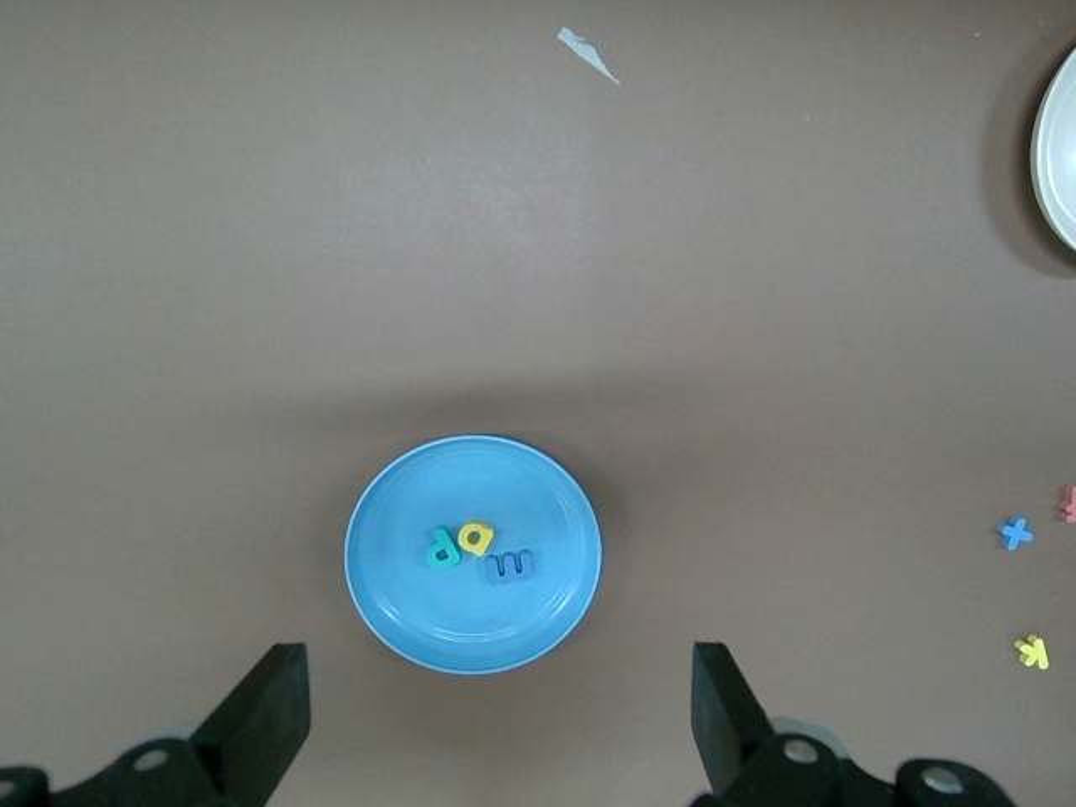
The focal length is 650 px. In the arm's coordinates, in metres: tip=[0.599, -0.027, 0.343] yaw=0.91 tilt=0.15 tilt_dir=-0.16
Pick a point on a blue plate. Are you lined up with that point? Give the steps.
Blue plate: pixel (476, 614)
Where the gripper would land: (497, 393)
Gap right in the picture ≈ -0.023 m
Gap up in the picture ≈ -0.181 m
Picture right, in the arm's axes = (cos(yaw), sin(yaw)) = (cos(0.91), sin(0.91)) = (0.614, 0.790)
Picture up, in the arm's axes = (-sin(yaw), cos(yaw)) = (-0.790, 0.614)
Move = gap right * picture right + gap up * picture up = -0.023 * (0.614, 0.790) + (-0.181) * (-0.790, 0.614) = (0.129, -0.129) m
Goal = tip + move = (0.599, -0.027) + (0.129, -0.129) = (0.728, -0.156) m
Distance to move = sqrt(0.129^2 + (-0.129)^2) = 0.182 m
Lined up (within 0.02 m)? 0.182 >= 0.02, so no
